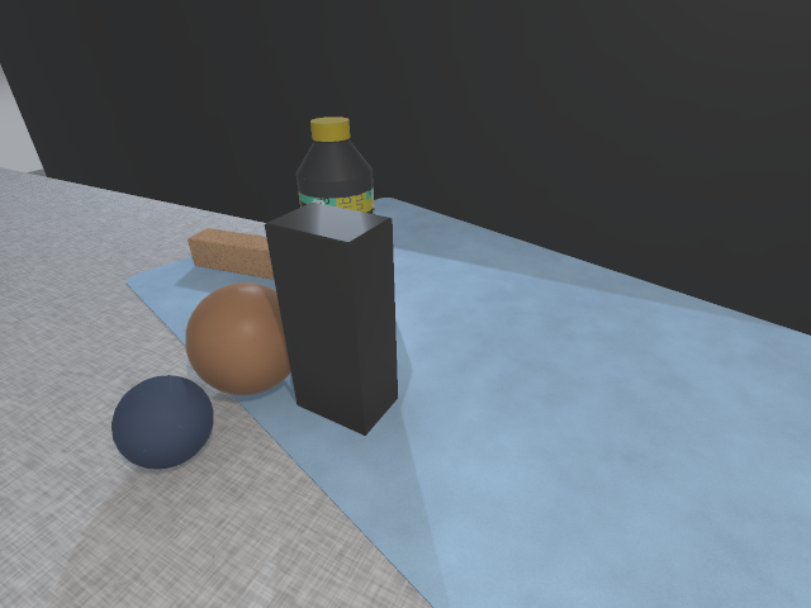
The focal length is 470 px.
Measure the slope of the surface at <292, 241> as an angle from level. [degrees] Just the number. 90
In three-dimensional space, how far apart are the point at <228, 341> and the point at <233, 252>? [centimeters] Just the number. 19.0
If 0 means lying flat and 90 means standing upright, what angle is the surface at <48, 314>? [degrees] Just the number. 0
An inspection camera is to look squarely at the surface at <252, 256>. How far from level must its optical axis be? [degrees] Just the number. 0
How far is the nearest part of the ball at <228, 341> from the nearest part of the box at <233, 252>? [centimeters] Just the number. 10.0
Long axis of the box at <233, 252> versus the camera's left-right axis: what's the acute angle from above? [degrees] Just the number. 20
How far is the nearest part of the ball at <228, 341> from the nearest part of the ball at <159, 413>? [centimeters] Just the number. 0.7
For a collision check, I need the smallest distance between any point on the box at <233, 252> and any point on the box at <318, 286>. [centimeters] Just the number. 13.9
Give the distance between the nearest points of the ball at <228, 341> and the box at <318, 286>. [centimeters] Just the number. 0.5
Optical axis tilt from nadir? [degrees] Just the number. 59
